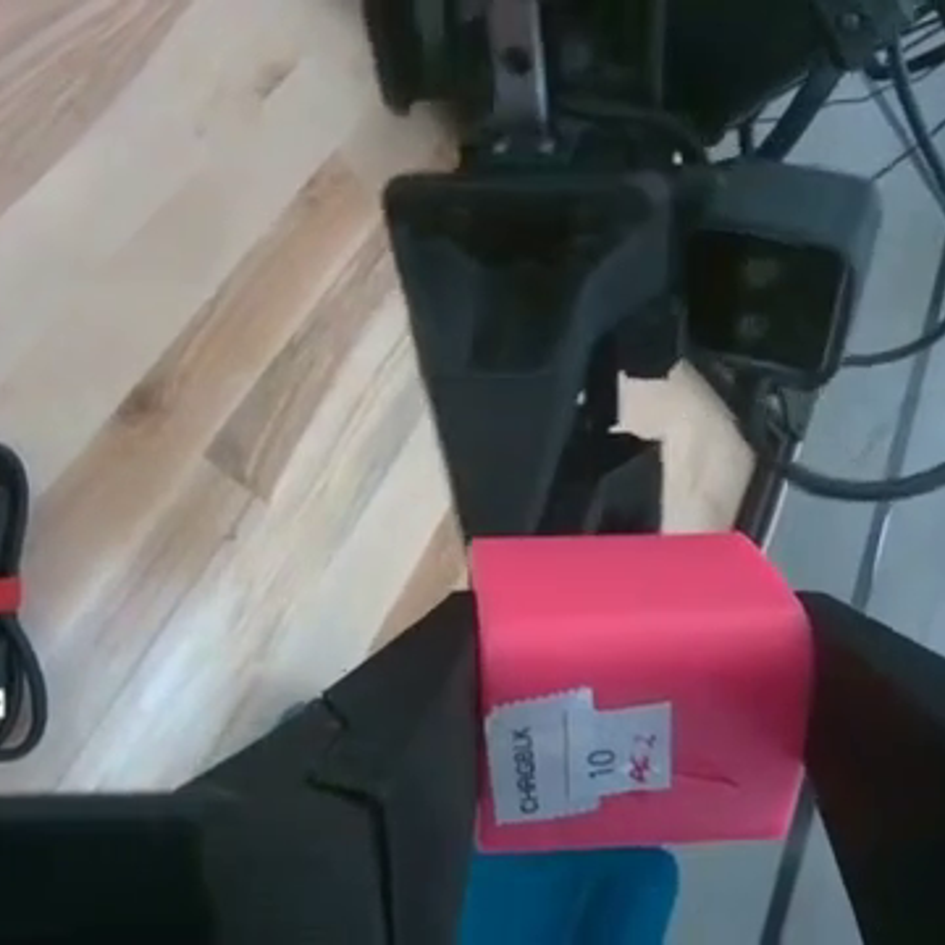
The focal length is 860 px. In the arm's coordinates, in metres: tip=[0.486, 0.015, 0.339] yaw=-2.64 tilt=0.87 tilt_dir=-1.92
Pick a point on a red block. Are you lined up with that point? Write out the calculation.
Red block: at (636, 644)
Spot straight below the gripper: (642, 626)
Offset right in the image ≈ -0.010 m
Offset up in the image ≈ -0.002 m
Image right, in the arm's axes = (cos(yaw), sin(yaw)) = (cos(-2.64), sin(-2.64)) = (-0.877, -0.481)
Image up, in the arm's axes = (-sin(yaw), cos(yaw)) = (0.481, -0.877)
Move = offset right × image right + offset up × image up = -0.010 × (-0.877, -0.481) + (-0.002) × (0.481, -0.877) = (0.008, 0.007) m
Target = tip + move = (0.486, 0.015) + (0.008, 0.007) = (0.494, 0.022) m
Distance to move = √(0.008² + 0.007²) = 0.011 m
Lined up (within 0.02 m)? 0.011 < 0.02, so yes
